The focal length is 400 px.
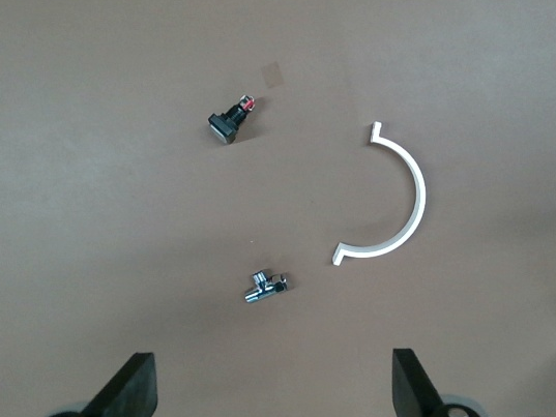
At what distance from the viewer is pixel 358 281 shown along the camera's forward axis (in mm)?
553

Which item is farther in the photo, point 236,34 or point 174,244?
point 174,244

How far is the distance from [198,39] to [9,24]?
25.5cm

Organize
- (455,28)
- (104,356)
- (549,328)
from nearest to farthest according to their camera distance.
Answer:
(455,28), (549,328), (104,356)

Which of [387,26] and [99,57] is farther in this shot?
[99,57]

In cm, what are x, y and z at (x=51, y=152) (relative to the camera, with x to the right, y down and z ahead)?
(-31.4, -7.8, 57.2)

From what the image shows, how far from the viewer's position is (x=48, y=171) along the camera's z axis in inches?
22.69

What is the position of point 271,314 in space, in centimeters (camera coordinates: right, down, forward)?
(-0.8, 15.0, 57.2)

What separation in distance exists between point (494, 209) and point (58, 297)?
0.63 m

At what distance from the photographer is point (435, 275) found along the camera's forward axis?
540mm

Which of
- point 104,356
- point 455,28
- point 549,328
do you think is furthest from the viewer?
point 104,356

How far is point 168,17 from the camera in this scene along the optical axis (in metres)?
0.53

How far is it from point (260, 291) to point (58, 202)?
1.022ft

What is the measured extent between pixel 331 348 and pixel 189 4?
19.86 inches

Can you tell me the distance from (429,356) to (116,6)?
0.64 m

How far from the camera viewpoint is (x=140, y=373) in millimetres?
139

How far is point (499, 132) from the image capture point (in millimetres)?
505

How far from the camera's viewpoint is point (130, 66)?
0.54m

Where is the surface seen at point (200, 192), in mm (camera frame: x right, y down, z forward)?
(-106, -21, 558)

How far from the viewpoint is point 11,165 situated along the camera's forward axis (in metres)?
0.58

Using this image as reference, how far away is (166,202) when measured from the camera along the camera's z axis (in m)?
0.56

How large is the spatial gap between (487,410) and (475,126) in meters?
0.41

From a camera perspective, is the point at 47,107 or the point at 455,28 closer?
the point at 455,28
